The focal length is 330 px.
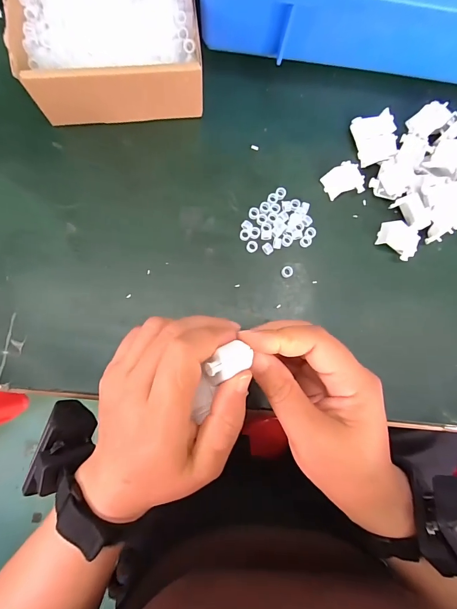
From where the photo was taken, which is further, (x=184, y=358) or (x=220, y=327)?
(x=220, y=327)

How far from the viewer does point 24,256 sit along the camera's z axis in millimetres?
262

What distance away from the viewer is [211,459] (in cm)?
18.5

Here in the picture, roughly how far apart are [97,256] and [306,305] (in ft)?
0.575

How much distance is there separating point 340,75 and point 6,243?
0.328 meters

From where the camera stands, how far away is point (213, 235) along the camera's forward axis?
0.276 m

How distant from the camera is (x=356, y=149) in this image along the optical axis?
11.52 inches

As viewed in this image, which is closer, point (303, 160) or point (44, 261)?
point (44, 261)

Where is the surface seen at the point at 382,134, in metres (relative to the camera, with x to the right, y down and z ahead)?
(0.136, -0.150, 0.289)

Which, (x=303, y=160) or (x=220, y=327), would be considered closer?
(x=220, y=327)

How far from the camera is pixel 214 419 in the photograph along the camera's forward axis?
18.4 centimetres

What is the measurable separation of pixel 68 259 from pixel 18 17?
0.176 m

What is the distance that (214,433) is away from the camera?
0.602 feet

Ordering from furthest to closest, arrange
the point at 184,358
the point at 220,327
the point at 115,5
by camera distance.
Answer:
the point at 115,5 → the point at 220,327 → the point at 184,358

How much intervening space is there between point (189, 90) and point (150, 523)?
1.424 feet

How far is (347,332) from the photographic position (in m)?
0.279

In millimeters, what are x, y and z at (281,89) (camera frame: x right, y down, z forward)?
(48, -194, 296)

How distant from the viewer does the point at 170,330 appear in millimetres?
187

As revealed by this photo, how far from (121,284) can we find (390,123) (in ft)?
0.882

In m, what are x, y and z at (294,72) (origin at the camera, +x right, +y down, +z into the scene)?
(0.060, -0.211, 0.300)

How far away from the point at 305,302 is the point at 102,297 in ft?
0.542

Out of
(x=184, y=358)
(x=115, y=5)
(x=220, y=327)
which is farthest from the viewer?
(x=115, y=5)

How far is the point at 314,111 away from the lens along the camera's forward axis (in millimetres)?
296
